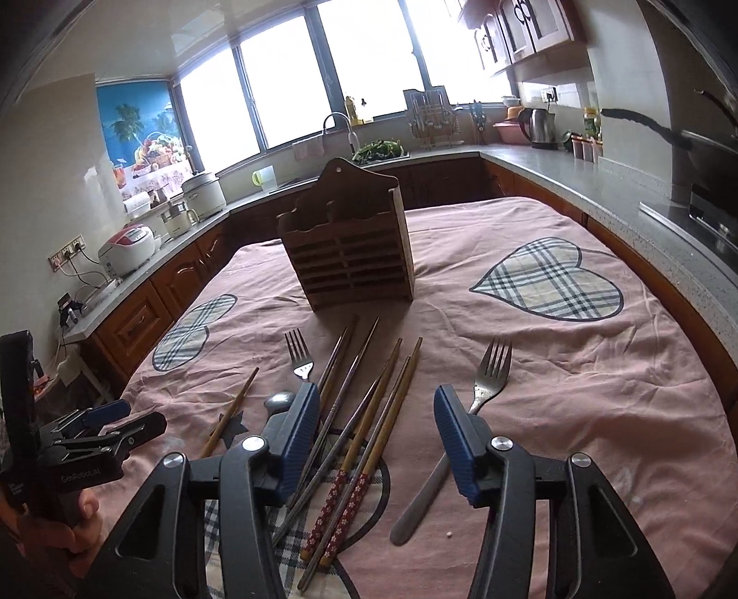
> How much further away from here is point (418,325) than point (453,511), in centimetres? Reply in plain English.
Point (418,325) sits deeper in the scene than point (453,511), by 16.2 cm.
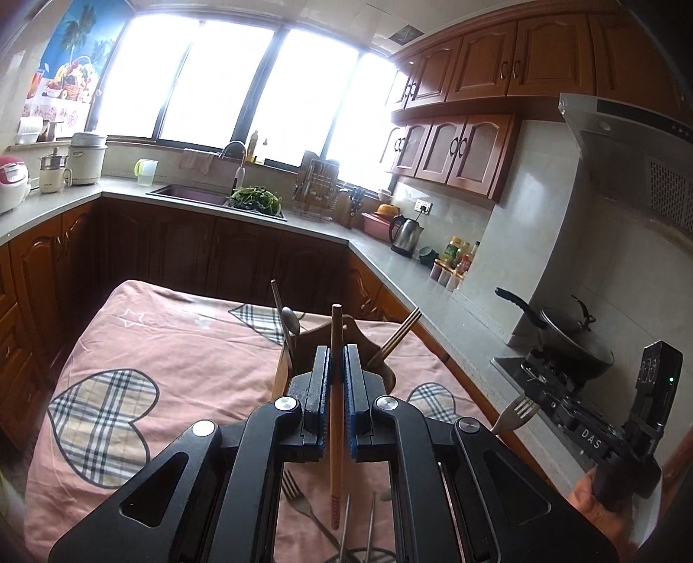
> How much further away from here is point (411,166) than point (460,192), in centimetres? Reply in plain English.
Point (411,166) sits deeper in the scene than point (460,192), by 29.1 cm.
